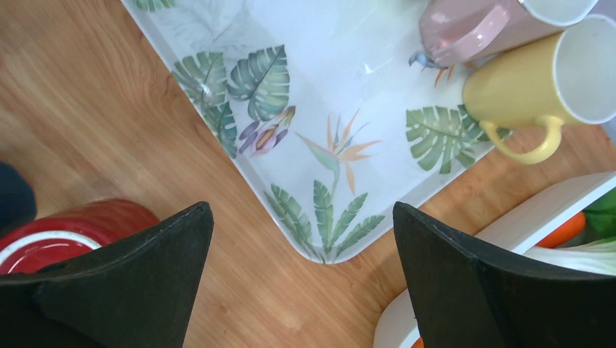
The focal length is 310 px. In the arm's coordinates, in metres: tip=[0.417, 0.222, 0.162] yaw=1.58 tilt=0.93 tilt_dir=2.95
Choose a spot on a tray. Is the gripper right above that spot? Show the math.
Tray: at (345, 130)
Going straight down, the gripper lands at: (264, 196)
Gap right in the picture ≈ 0.078 m
Gap up in the picture ≈ 0.061 m
Picture right, in the arm's axes = (cos(yaw), sin(yaw)) = (cos(1.58), sin(1.58)) = (-0.009, 1.000)
Picture up, in the arm's axes = (-sin(yaw), cos(yaw)) = (-1.000, -0.009)
Move = gap right × picture right + gap up × picture up = 0.078 × (-0.009, 1.000) + 0.061 × (-1.000, -0.009) = (-0.062, 0.077) m
New position = tip + move = (0.417, 0.222) + (-0.062, 0.077) = (0.355, 0.299) m
Distance to move = √((-0.062)² + 0.077²) = 0.099 m
Lined up (within 0.02 m)? 0.099 ≥ 0.02, so no
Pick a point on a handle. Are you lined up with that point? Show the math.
Handle: at (550, 122)
Going straight down, the gripper lands at: (264, 196)
Gap right in the picture ≈ 0.211 m
Gap up in the picture ≈ 0.057 m
Picture right, in the arm's axes = (cos(yaw), sin(yaw)) = (cos(1.58), sin(1.58)) = (-0.009, 1.000)
Picture up, in the arm's axes = (-sin(yaw), cos(yaw)) = (-1.000, -0.009)
Move = gap right × picture right + gap up × picture up = 0.211 × (-0.009, 1.000) + 0.057 × (-1.000, -0.009) = (-0.059, 0.210) m
New position = tip + move = (0.417, 0.222) + (-0.059, 0.210) = (0.358, 0.432) m
Distance to move = √((-0.059)² + 0.210²) = 0.218 m
Lined up (within 0.02 m)? 0.218 ≥ 0.02, so no
